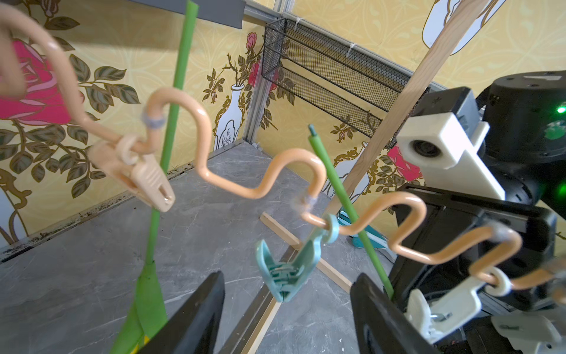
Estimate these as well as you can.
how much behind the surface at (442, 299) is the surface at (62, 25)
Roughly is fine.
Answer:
about 135mm
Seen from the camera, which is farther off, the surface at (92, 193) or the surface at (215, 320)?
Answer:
the surface at (92, 193)
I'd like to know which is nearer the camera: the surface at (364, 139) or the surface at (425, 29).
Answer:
the surface at (425, 29)
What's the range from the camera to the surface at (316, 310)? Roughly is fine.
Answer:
about 407mm
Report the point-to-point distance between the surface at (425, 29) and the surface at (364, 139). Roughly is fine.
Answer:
about 291mm
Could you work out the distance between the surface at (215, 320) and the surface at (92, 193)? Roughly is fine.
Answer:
about 479mm
